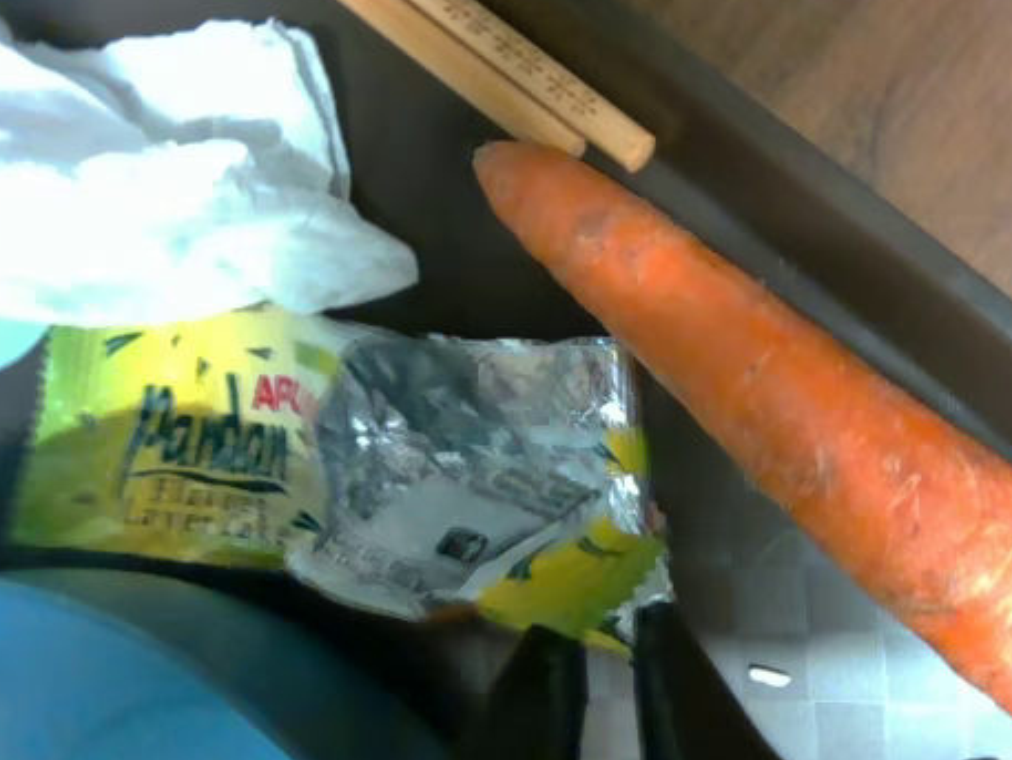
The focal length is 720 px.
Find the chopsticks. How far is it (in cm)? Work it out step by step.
Position in the image: (492, 65)
Opposite edges: (465, 98), (515, 32)
Apparent span = √((515 - 465)² + (98 - 32)²) = 83 px
Real span ≈ 1.4 cm
Distance from the camera = focal length · real span / apparent span = 720 · 1.4 / 83 = 12.1 cm
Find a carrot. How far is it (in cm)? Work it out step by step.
Position in the image: (849, 461)
Opposite edges: (798, 522), (898, 389)
Apparent span = √((898 - 798)² + (522 - 389)²) = 166 px
Real span ≈ 2.4 cm
Distance from the camera = focal length · real span / apparent span = 720 · 2.4 / 166 = 10.4 cm
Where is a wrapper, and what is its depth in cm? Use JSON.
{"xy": [335, 486], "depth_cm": 13.2}
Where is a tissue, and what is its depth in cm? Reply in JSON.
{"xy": [116, 173], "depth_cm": 12.0}
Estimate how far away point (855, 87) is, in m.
0.12
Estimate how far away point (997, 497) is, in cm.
9.4
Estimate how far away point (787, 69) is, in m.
0.12
